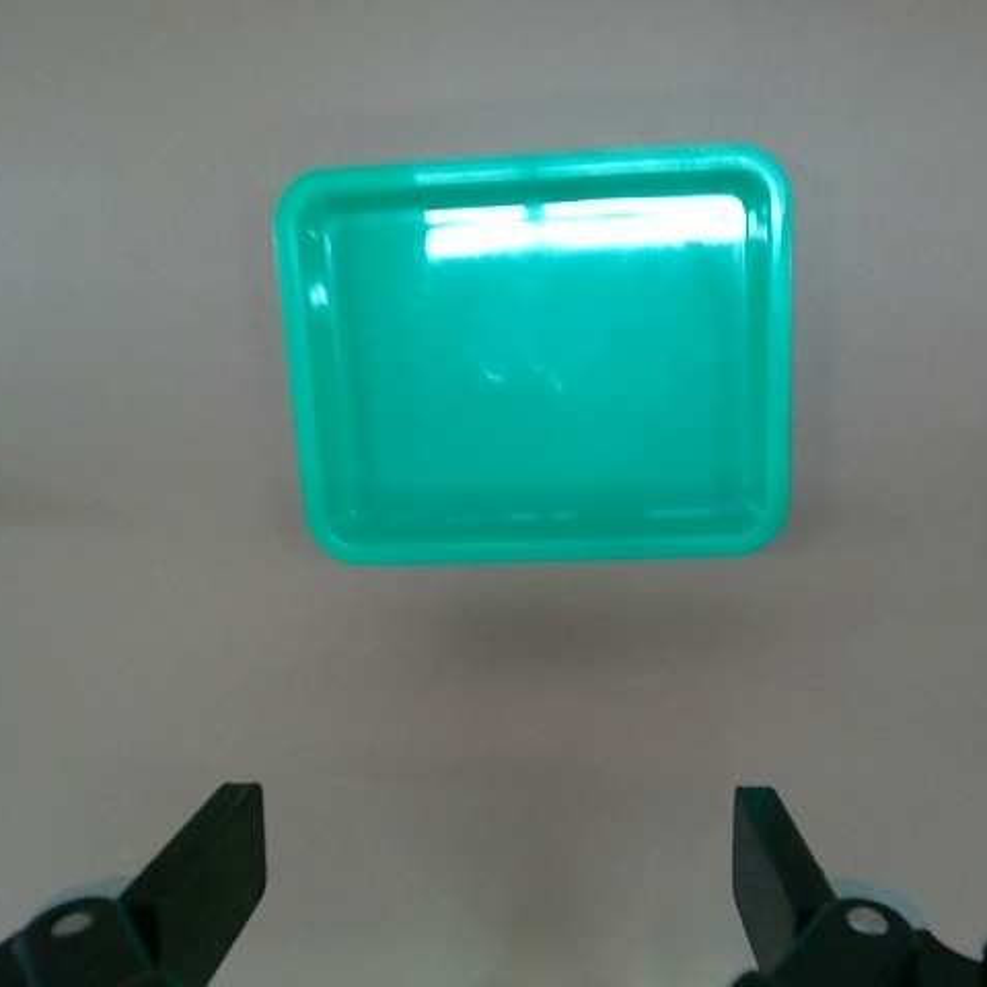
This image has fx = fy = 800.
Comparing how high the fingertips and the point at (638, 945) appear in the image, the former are higher.
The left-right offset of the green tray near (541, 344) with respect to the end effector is 0.3 cm right.
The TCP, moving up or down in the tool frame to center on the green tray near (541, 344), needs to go 13.7 cm up.
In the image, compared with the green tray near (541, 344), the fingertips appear lower.
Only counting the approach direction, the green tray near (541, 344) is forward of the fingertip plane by 40.1 cm.
